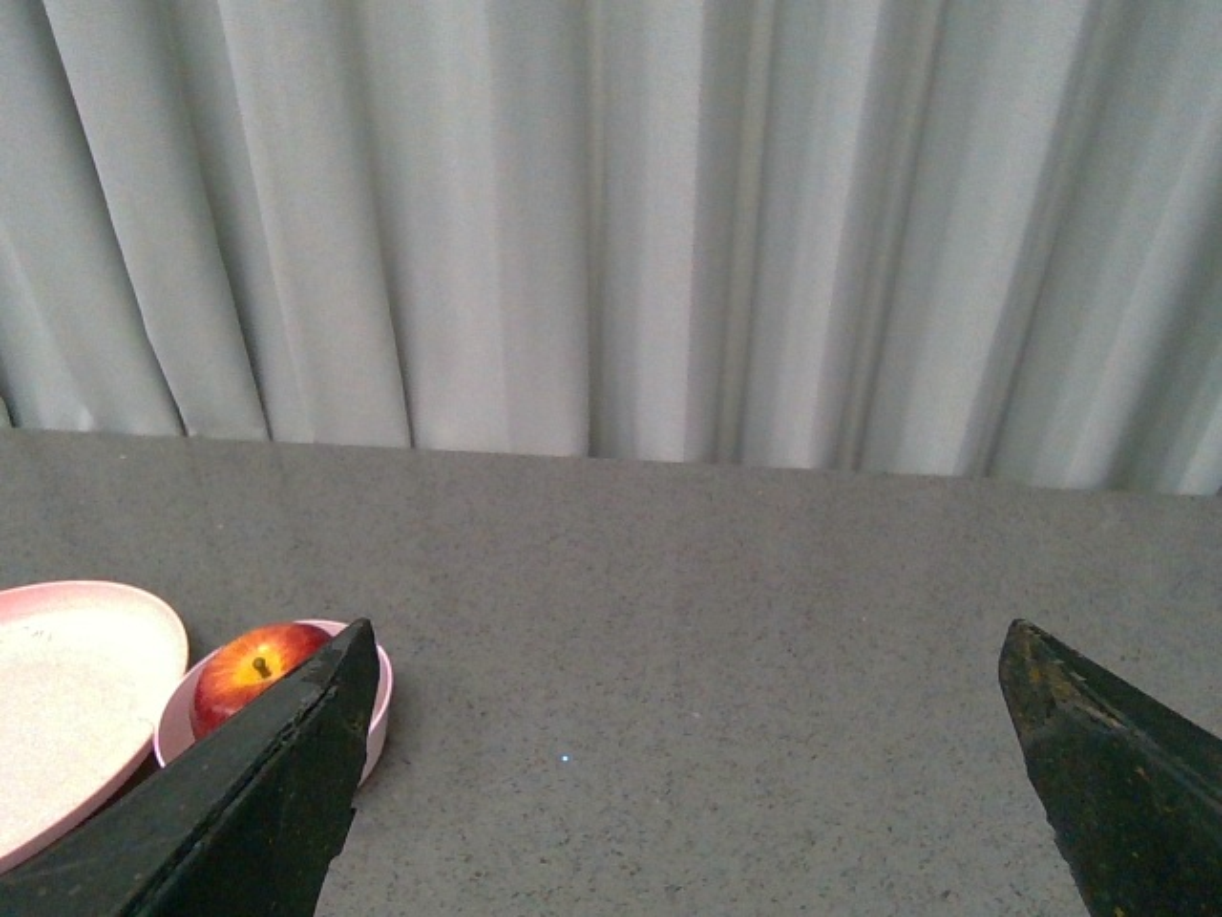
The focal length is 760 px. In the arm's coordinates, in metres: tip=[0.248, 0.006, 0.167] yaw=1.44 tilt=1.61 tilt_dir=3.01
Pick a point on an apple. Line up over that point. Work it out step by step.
Apple: at (258, 669)
Spot straight below the gripper: below the image
Offset right in the image: about -0.194 m
Offset up in the image: about 0.220 m
Image right, in the arm's axes = (cos(yaw), sin(yaw)) = (cos(1.44), sin(1.44)) = (0.130, 0.991)
Image up, in the arm's axes = (-sin(yaw), cos(yaw)) = (-0.991, 0.130)
Move = offset right * image right + offset up * image up = -0.194 * (0.130, 0.991) + 0.220 * (-0.991, 0.130) = (-0.243, -0.164) m
New position = tip + move = (0.248, 0.006) + (-0.243, -0.164) = (0.005, -0.158) m
Distance to move = sqrt((-0.243)^2 + (-0.164)^2) = 0.293 m
Lined up to begin with (within 0.02 m)? 0.293 >= 0.02, so no
